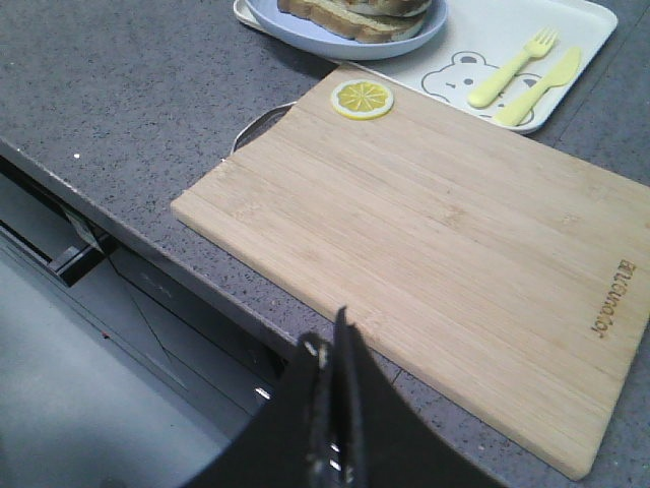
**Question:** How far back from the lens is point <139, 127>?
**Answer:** 47.1cm

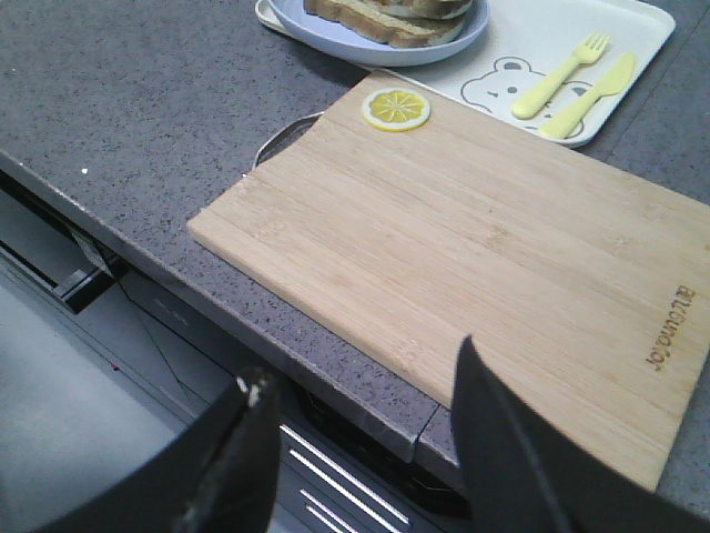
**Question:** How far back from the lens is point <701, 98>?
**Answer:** 50.3cm

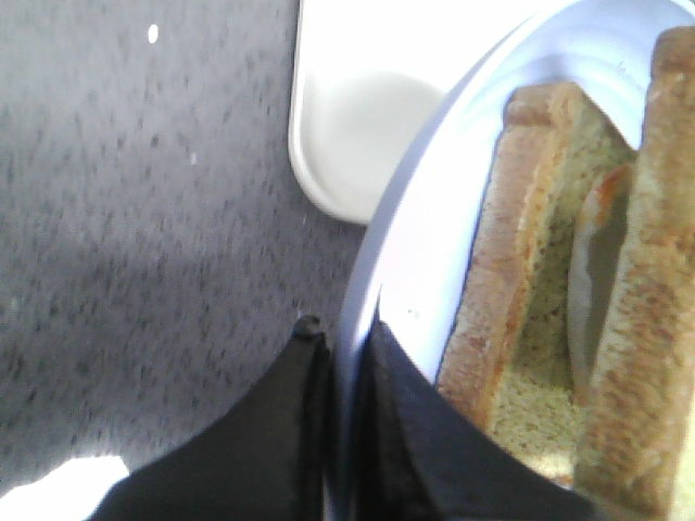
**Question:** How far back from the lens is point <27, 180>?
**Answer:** 18.7cm

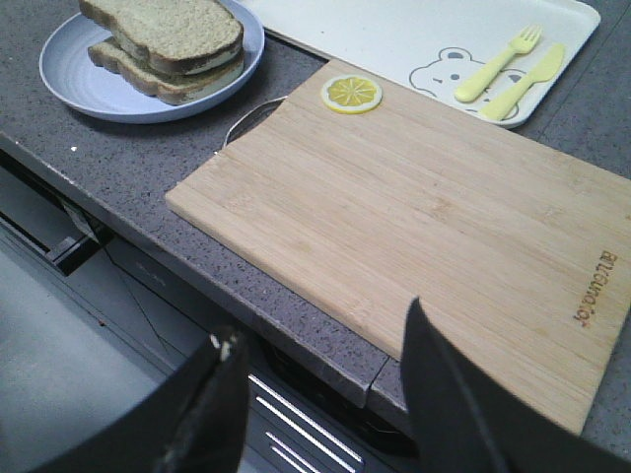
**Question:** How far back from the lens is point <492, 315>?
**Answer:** 32.3cm

